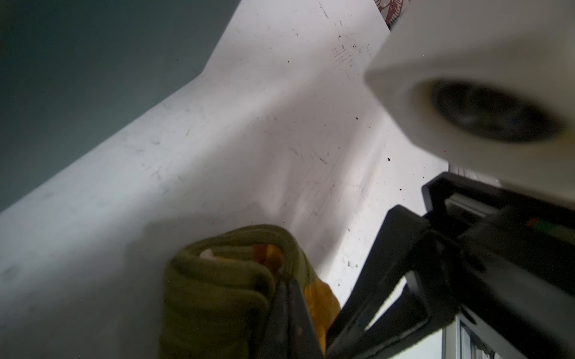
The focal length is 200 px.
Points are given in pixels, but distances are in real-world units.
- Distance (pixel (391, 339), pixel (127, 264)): 12 cm.
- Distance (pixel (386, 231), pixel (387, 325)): 5 cm.
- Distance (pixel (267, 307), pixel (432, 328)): 9 cm.
